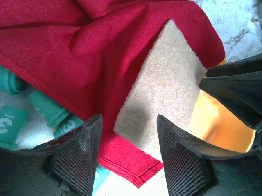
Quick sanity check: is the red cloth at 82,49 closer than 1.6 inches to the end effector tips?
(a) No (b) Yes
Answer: a
